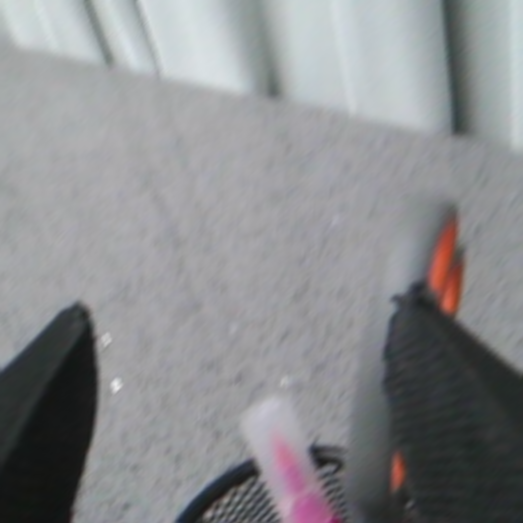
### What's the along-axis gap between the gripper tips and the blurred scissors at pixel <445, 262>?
4.6 cm.

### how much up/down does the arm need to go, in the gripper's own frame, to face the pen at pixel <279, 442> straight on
7.6 cm down.

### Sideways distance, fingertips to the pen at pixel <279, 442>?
1.0 cm to the right.

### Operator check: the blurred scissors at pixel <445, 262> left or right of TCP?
Right.

